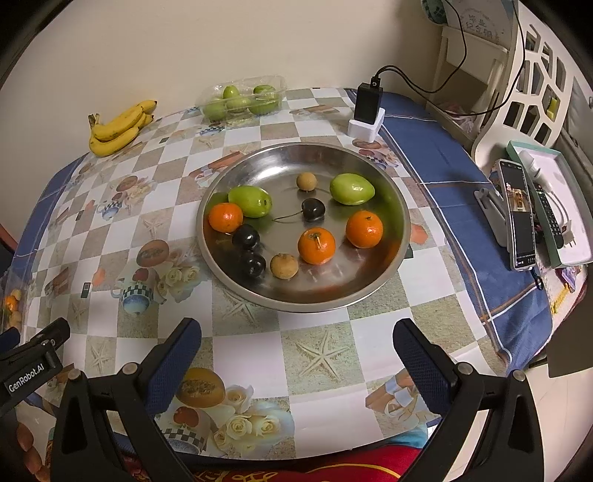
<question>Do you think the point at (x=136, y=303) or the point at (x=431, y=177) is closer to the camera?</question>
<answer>the point at (x=136, y=303)</answer>
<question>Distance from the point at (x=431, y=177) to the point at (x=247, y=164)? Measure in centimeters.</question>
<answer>28.7cm</answer>
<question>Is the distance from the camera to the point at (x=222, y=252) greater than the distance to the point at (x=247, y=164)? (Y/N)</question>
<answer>N</answer>
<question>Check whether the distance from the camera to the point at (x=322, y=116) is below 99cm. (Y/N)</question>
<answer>Y</answer>
